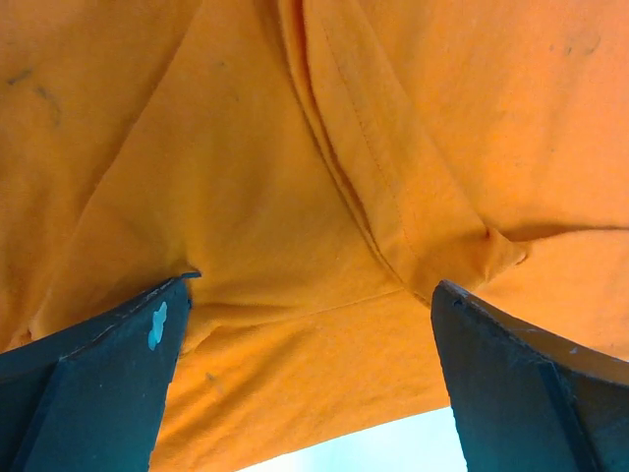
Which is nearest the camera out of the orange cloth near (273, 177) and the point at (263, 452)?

the orange cloth near (273, 177)

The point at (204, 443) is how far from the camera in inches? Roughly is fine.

about 7 inches

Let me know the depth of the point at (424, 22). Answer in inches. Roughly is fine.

about 6 inches

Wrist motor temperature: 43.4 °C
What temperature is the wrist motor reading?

The wrist motor is reading 43.4 °C.

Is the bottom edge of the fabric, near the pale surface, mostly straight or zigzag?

Straight

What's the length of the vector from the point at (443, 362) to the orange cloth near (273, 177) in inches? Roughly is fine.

about 3 inches

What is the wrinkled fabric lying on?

A pale, whitish surface

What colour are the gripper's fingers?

The gripper's fingers are a dark blue-green.

